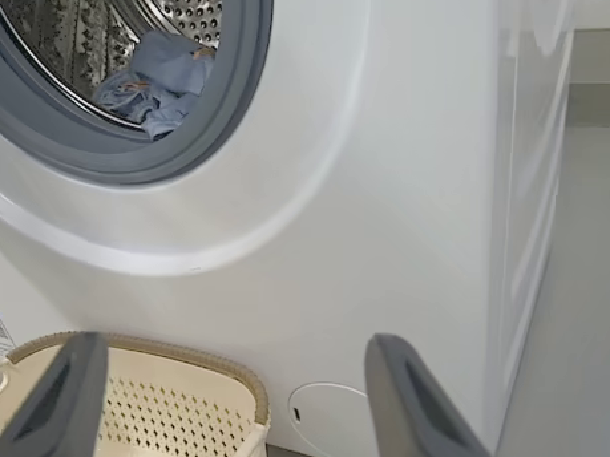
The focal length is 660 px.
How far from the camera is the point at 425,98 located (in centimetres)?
36.0

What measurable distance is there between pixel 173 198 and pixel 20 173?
0.521 feet

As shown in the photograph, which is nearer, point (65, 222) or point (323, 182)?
point (323, 182)

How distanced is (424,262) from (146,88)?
0.337 m

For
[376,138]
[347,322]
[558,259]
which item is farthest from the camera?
[558,259]

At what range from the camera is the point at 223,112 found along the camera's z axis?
432mm

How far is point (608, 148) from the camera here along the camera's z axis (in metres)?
1.065

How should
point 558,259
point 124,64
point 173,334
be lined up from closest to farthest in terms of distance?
point 173,334 < point 124,64 < point 558,259

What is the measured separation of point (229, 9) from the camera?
0.389m

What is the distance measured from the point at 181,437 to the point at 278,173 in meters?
0.308

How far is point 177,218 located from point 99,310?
149mm

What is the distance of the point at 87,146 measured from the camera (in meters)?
0.519

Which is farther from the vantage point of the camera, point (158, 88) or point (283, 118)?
point (158, 88)

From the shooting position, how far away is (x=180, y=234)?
0.512m

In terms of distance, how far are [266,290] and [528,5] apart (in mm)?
252

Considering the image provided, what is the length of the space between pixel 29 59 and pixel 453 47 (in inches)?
15.56

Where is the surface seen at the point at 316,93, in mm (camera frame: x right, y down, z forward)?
(7, -81, 400)

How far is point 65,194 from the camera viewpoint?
0.540 m

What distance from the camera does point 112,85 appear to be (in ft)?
2.087

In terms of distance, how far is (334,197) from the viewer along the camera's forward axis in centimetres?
41.7

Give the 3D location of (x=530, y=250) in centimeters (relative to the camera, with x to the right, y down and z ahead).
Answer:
(19.3, 2.0, 59.2)

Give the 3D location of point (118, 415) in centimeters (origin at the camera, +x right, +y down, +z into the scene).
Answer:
(-18.5, 18.8, 62.7)

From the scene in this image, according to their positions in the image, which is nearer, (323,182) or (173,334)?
(323,182)
